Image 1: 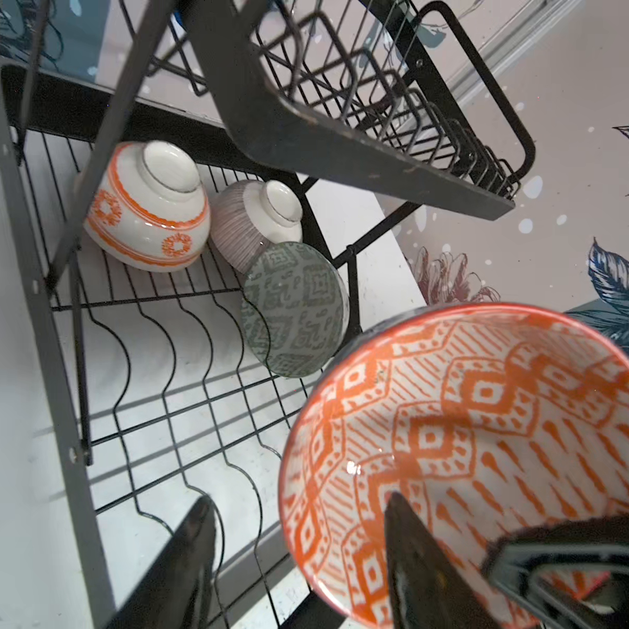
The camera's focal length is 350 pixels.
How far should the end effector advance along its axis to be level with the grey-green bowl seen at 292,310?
9.4 in
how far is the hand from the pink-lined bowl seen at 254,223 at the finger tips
11.2 in
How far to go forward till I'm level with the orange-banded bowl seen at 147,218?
8.3 in
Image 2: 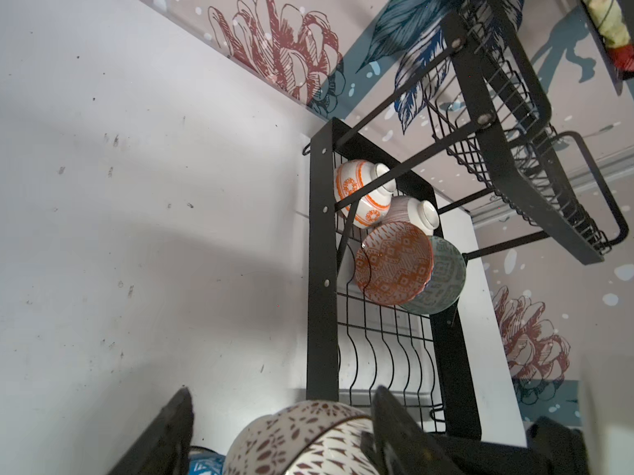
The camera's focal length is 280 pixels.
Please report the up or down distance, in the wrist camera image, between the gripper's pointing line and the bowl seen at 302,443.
1.4 in down
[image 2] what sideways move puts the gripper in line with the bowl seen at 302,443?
0.4 in right
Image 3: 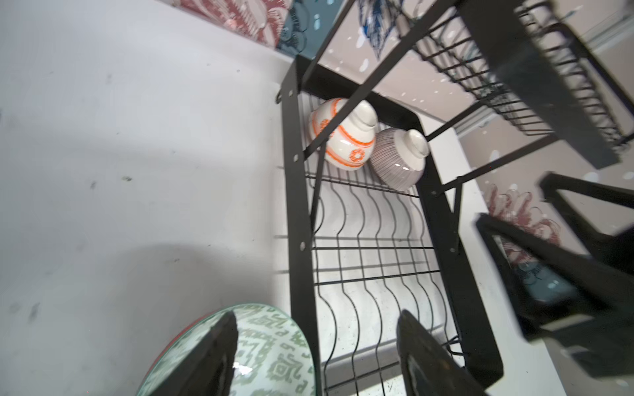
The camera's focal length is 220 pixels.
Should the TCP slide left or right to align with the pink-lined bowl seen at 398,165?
right
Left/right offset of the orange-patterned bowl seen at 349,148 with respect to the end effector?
2.0 in right
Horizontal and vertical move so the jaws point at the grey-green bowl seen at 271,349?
1.4 in left, then 4.3 in down
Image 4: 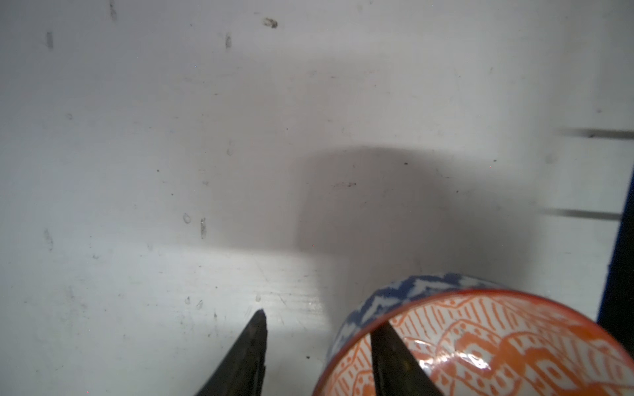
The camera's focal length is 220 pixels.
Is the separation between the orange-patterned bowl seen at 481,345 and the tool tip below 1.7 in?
no
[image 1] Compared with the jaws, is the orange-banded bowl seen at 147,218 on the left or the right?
left
